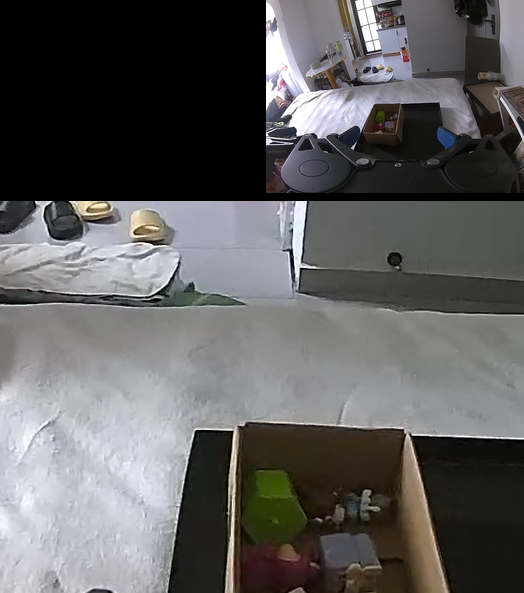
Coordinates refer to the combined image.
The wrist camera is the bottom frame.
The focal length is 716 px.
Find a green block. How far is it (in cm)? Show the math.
Position in the image: (274, 505)
Edge pixels: (242, 506), (302, 508)
Span in the image = sqrt((302 - 242)**2 + (508 - 506)**2) = 60 px
Physical span ~ 5.1 cm
Distance from the camera = focal length * physical span / span in the image = 716 * 5.1 / 60 = 60.9 cm
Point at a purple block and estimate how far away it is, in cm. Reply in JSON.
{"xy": [347, 553], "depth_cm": 57.5}
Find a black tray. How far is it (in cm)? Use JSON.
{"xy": [513, 544], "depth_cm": 66.8}
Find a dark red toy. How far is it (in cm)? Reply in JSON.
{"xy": [274, 564], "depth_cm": 57.1}
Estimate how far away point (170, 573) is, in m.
0.59
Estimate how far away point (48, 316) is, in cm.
90.0
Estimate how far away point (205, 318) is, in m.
0.93
